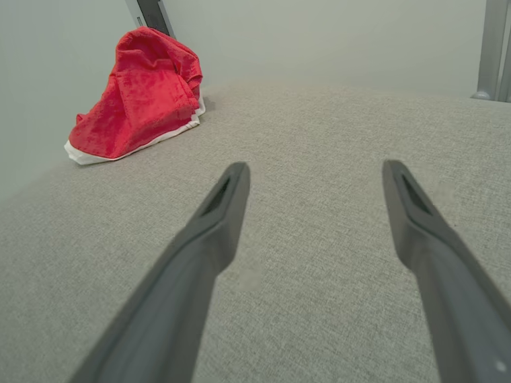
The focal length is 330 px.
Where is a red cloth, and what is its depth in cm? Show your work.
Pixel: (146, 104)
Endpoints: (111, 158), (177, 41)
Apparent size = √((177 − 111)² + (158 − 41)²) = 134 px
Actual size ≈ 18.2 cm
Distance = focal length × actual size ÷ apparent size = 330 × 18.2 ÷ 134 = 44.8 cm
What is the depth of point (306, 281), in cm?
22.3
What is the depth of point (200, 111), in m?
0.495
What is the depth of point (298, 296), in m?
0.216
